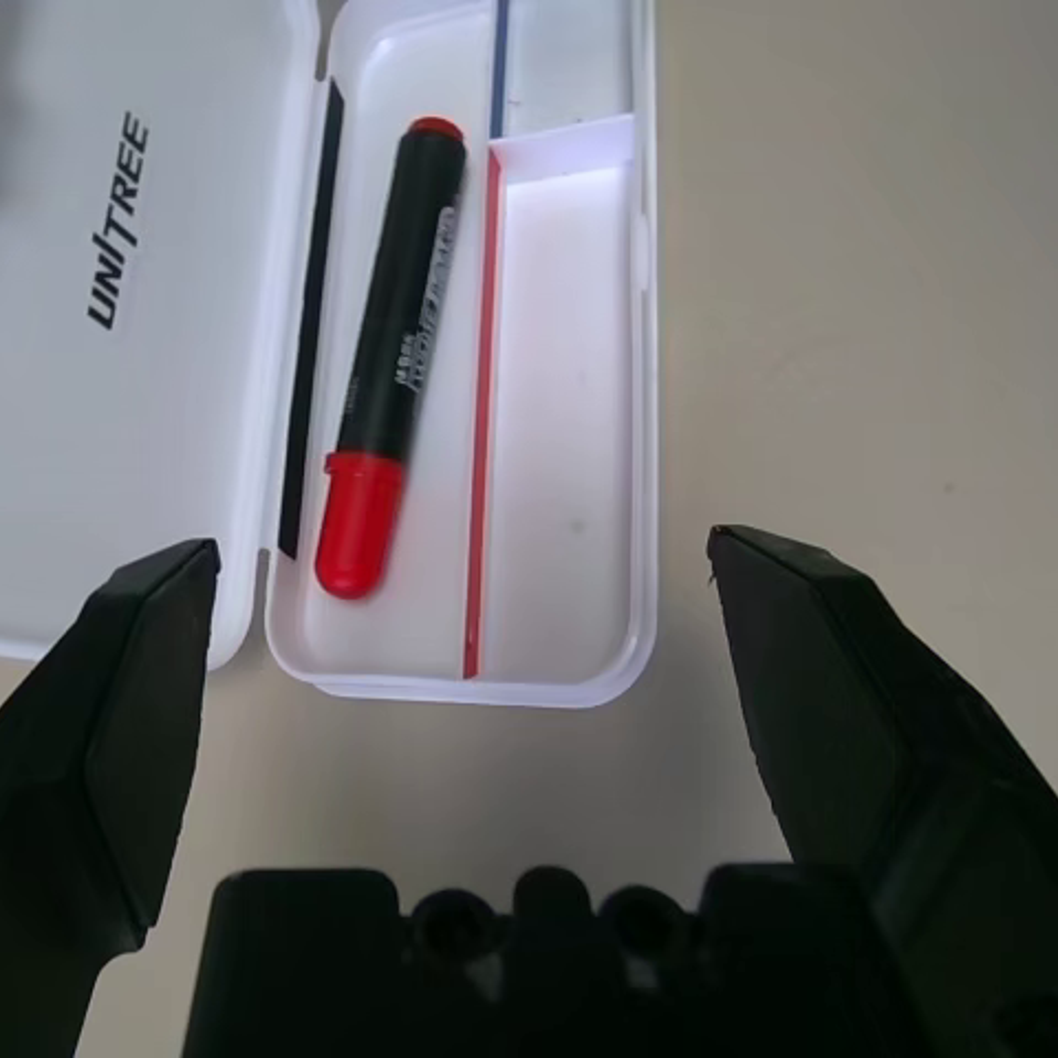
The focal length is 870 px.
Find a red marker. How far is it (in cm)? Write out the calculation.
Position in the image: (408, 274)
Edges: (340, 595), (440, 120)
Span in the image = √((440 - 340)² + (595 - 120)²) = 485 px
Actual span ≈ 12.4 cm
Depth = focal length · actual span / span in the image = 870 · 12.4 / 485 = 22.2 cm
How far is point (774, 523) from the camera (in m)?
0.187
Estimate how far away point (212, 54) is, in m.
0.222
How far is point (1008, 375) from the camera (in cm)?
18.0
